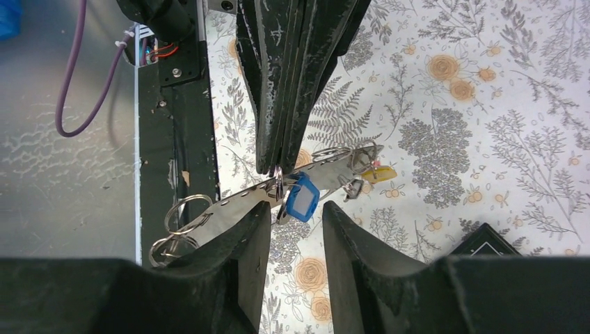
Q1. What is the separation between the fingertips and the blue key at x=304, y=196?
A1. 0.7 cm

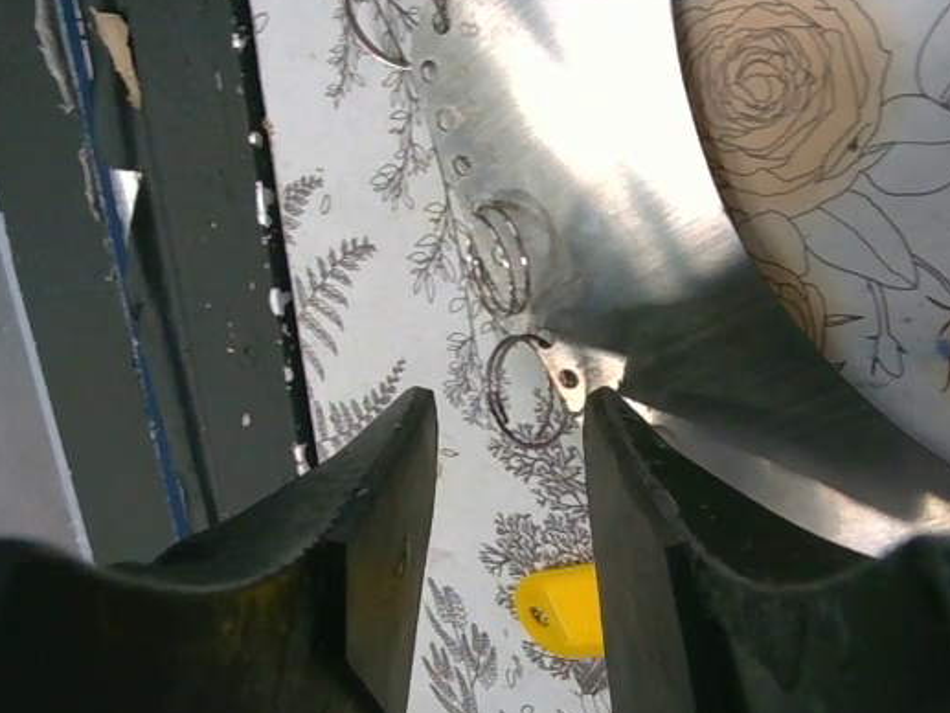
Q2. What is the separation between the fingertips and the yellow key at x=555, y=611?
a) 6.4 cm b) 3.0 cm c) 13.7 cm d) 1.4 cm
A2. a)

